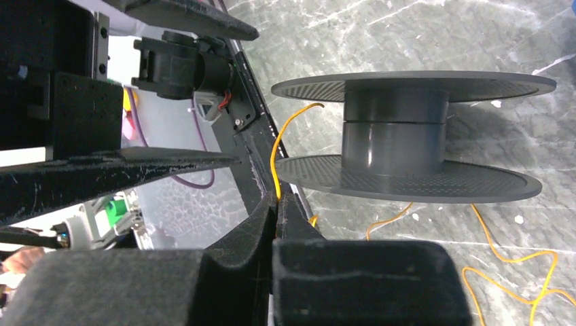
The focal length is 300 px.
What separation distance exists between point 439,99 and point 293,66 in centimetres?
25.6

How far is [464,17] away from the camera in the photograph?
0.945 ft

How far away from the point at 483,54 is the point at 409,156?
15.9 centimetres

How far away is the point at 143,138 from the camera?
2.221 feet

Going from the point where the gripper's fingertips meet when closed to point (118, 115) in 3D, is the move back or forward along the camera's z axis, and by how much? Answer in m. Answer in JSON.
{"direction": "forward", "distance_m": 0.024}

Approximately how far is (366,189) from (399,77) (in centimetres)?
6.3

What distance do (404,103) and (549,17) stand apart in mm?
173

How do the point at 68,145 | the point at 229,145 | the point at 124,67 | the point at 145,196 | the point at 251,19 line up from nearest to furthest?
the point at 68,145 < the point at 124,67 < the point at 251,19 < the point at 229,145 < the point at 145,196

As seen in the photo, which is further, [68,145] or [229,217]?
[229,217]

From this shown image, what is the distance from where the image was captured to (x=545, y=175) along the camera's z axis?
263 millimetres

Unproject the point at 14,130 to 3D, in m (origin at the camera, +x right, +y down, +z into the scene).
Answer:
(-0.121, -0.014, 0.127)

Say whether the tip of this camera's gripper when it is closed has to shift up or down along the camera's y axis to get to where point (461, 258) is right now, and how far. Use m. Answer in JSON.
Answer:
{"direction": "down", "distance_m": 0.084}

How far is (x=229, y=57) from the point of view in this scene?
48.2cm

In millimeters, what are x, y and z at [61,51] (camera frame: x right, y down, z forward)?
(-108, -51, 135)

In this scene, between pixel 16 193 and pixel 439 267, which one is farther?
pixel 16 193

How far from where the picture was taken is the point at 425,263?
3.2 centimetres

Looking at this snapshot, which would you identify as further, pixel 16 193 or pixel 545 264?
pixel 545 264

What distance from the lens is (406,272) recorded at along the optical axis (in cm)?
3.2

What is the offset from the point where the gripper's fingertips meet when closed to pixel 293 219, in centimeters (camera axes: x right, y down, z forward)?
(0.6, 0.1, -4.7)

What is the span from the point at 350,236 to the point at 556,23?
0.299 m

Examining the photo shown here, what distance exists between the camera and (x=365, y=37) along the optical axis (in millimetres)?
352

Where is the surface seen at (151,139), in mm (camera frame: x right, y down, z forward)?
(-331, -52, 687)

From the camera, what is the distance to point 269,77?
451mm

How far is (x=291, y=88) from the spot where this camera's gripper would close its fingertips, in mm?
89

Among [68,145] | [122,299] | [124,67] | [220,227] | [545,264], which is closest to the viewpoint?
[122,299]

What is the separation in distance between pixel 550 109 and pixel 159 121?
660mm

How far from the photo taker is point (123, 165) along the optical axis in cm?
13.4
